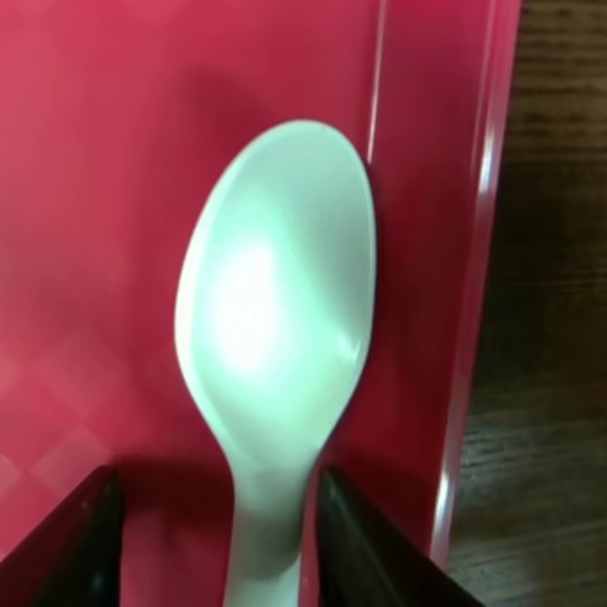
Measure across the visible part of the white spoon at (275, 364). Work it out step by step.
Real span: about 3.0 cm
Opposite edges: (179, 364), (362, 364)
Span in the image = 362 - 179 = 183 px
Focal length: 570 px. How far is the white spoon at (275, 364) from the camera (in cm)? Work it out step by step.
Distance from the camera = focal length * real span / span in the image = 570 * 3.0 / 183 = 9.3 cm
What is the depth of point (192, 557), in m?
0.102
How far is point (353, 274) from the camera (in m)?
0.091
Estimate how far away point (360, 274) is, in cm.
9.1
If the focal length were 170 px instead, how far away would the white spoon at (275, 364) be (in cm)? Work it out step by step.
Distance from the camera = focal length * real span / span in the image = 170 * 3.0 / 183 = 2.8 cm
